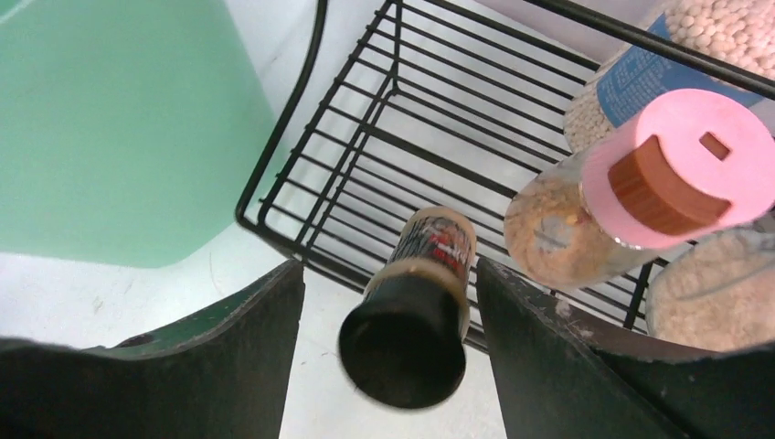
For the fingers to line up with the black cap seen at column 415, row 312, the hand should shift 0.008 metres to the right.
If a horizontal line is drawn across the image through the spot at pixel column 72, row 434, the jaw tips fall above it.
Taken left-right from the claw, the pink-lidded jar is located 0.088 metres to the right.
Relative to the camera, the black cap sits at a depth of 0.116 metres.
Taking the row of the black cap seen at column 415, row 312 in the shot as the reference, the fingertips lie above it.
